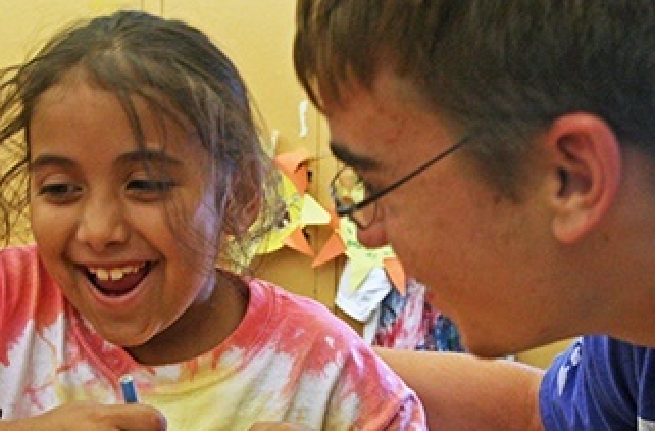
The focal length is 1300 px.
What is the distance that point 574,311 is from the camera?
80 cm

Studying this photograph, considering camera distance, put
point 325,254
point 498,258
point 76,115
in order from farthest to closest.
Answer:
1. point 325,254
2. point 76,115
3. point 498,258

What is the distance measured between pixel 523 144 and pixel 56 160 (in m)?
0.61

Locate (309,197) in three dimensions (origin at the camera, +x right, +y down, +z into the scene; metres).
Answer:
(-0.04, -0.03, 2.47)

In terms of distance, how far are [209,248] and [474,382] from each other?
298 millimetres

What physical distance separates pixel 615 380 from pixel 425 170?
378 mm

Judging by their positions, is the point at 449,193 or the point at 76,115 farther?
the point at 76,115

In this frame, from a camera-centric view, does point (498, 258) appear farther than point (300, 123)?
No

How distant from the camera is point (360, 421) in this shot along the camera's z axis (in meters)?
1.29

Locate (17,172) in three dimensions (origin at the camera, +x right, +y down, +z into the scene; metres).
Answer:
(-0.35, -0.05, 1.44)

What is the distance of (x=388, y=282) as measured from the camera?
2416 mm

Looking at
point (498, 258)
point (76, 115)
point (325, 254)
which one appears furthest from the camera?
point (325, 254)

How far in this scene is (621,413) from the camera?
1.10 meters

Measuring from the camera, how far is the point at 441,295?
83 centimetres

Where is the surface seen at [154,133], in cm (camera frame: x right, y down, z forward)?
(-17, -8, 125)

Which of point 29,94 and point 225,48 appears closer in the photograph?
point 29,94

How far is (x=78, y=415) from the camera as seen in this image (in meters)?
0.99

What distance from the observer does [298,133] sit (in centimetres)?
249

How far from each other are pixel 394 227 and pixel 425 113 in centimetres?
9

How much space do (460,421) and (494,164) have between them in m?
0.58

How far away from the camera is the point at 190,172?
1280 millimetres

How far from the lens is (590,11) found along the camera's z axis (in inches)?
28.2

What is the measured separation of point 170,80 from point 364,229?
48 centimetres
